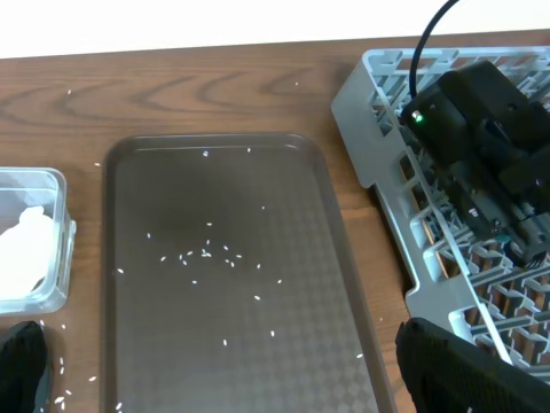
Question: Should the jaws be shifted right to match up with the brown tray located at [313, 230]? Return a boolean. Not visible? Then just say "N/A".
Answer: true

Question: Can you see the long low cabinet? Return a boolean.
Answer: false

Question: Locate the scale and estimate the distance from the camera (centimeters). Not visible? Then just say "N/A".
Answer: N/A

